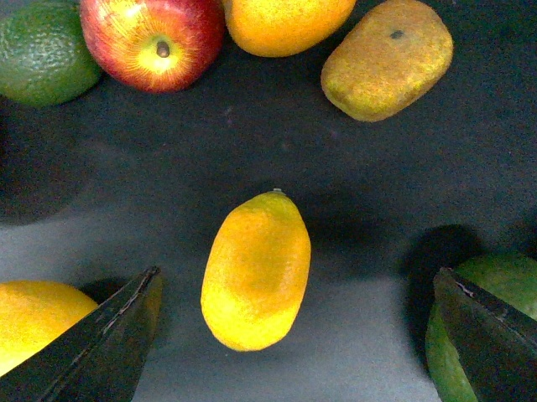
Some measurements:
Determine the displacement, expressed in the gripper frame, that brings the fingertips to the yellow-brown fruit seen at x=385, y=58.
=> right: 5.3 cm; up: 4.9 cm; forward: 11.4 cm
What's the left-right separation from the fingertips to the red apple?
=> left: 7.0 cm
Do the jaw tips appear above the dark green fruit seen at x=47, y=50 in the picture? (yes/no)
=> no
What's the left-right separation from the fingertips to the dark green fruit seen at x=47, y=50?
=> left: 14.2 cm
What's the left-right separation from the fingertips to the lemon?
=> left: 1.3 cm
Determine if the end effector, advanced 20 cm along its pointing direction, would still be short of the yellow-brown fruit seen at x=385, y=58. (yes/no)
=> no
